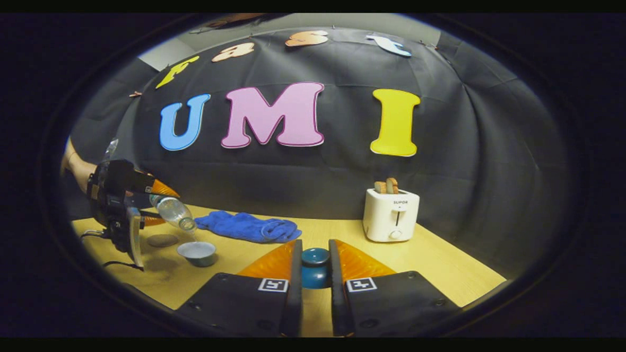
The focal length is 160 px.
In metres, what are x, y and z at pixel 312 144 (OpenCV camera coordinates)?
(-0.003, -0.112, 0.504)

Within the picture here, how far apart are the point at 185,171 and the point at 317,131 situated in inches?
24.49

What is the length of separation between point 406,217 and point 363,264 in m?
0.33

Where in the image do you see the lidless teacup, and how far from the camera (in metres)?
[198, 253], 0.223 metres

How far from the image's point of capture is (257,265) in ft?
0.28

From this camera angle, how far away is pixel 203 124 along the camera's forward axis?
0.50 m

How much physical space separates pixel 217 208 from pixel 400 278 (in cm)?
70.9

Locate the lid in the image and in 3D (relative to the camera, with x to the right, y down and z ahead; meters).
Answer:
[315,260], at (0.002, 0.072, 0.105)

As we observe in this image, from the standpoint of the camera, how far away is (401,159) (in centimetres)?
48.7

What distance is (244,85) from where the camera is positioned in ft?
1.53

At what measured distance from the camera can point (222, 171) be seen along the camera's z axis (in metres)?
0.55

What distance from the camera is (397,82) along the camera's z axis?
0.42m

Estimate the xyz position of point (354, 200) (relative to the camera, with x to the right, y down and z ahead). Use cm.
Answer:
(14.2, 9.3, 53.8)

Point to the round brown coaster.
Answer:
(161, 240)

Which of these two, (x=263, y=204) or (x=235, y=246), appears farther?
(x=263, y=204)

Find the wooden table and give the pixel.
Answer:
(440, 265)

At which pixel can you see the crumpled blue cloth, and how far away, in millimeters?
[247,226], 418 millimeters

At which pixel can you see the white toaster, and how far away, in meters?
(391, 214), 0.348 meters

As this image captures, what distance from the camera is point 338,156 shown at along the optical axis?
0.51m

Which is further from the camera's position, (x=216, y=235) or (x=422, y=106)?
(x=422, y=106)

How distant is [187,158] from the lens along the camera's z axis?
54.2 cm

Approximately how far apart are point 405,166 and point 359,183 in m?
0.18

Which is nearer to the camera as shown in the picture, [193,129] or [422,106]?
[422,106]
